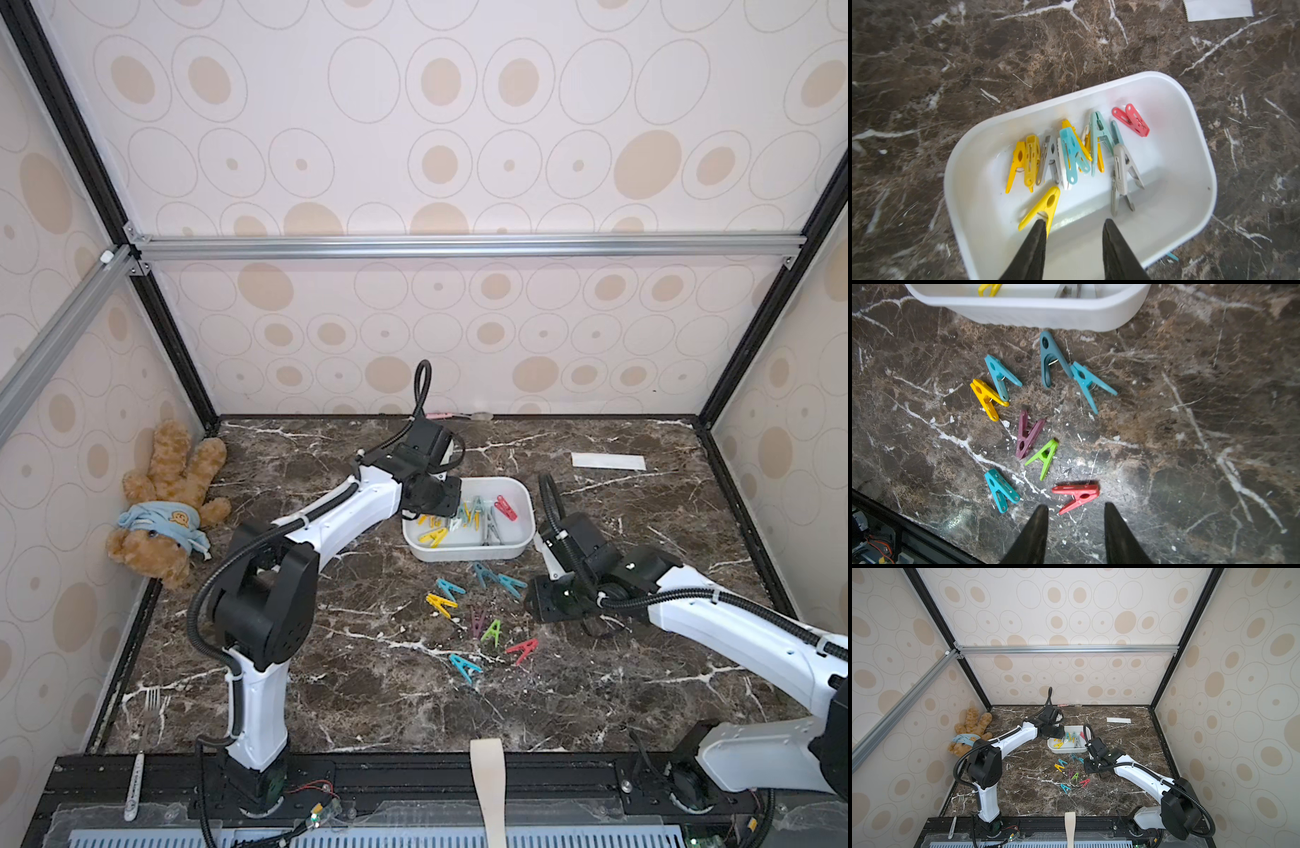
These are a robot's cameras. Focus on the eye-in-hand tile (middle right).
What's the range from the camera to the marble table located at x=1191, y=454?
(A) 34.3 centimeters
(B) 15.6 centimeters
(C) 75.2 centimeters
B

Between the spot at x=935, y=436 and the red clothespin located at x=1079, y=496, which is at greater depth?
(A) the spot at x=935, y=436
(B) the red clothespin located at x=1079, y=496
A

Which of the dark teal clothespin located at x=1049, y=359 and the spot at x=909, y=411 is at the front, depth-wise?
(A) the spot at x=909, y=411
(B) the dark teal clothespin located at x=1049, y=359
B

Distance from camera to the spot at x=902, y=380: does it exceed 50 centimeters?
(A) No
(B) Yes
A

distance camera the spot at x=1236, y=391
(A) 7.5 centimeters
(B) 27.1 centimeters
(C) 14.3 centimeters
C

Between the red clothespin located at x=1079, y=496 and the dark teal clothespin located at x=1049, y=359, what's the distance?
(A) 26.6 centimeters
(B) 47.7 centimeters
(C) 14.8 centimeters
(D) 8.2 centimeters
C

